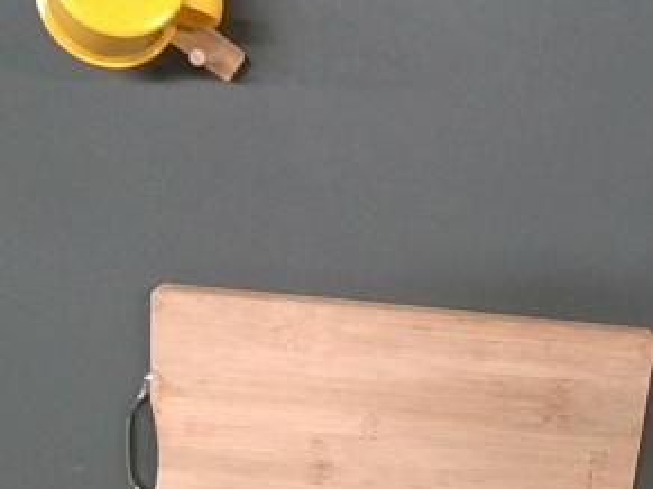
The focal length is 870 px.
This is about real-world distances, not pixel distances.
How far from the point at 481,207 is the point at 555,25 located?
0.12 metres

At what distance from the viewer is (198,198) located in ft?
1.91

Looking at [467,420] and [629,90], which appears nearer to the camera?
[629,90]

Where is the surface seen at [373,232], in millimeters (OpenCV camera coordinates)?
(32, -8, 569)

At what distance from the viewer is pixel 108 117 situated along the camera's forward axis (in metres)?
0.58

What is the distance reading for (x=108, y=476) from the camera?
2.090 feet

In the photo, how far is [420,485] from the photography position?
1.931 ft

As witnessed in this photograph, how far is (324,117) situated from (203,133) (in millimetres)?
79

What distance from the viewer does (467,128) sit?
1.788 ft

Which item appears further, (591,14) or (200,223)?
(200,223)

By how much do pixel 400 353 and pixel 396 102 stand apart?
16.3cm

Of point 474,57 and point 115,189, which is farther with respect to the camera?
point 115,189

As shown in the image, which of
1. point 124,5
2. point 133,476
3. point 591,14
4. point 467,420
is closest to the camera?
point 124,5

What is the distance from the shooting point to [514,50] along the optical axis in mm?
530

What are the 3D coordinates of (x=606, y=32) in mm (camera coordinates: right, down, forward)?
(172, -130, 519)

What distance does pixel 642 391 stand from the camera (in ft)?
1.80

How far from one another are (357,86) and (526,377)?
0.22 meters

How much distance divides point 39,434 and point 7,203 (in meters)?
0.17

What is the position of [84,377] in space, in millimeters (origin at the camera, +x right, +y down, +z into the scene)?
(-165, 93, 623)

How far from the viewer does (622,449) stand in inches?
22.05

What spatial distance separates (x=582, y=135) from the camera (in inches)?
21.05

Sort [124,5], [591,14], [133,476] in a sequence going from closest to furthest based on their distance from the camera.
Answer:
[124,5] < [591,14] < [133,476]

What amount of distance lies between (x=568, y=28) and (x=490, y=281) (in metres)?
0.17
